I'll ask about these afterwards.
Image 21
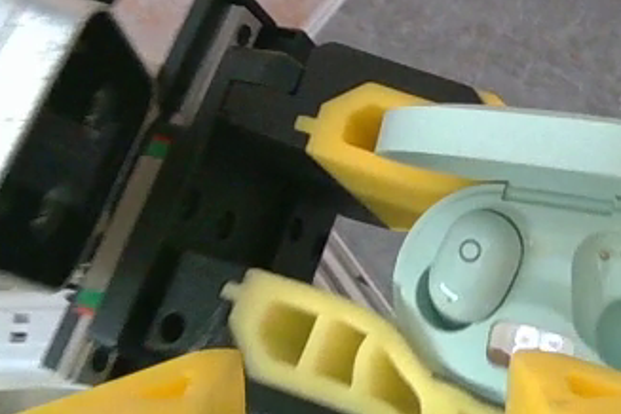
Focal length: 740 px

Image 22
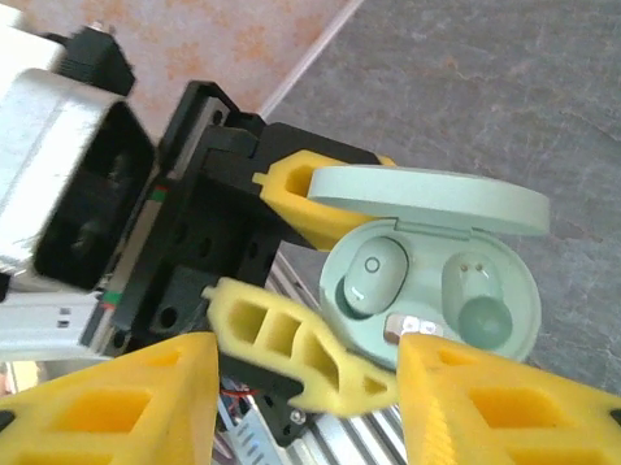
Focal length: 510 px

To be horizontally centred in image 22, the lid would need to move left.
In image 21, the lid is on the right.
